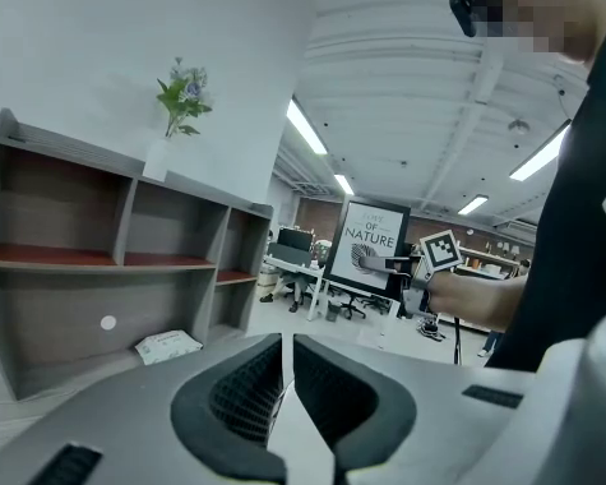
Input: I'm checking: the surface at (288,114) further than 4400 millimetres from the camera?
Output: Nope
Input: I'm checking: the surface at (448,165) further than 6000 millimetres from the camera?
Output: Nope
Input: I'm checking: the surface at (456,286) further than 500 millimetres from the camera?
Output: Nope
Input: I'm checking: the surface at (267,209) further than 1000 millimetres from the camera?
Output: Nope
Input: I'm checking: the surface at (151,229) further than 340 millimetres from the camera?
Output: Yep
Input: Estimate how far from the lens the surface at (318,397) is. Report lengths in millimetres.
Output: Approximately 83 millimetres.
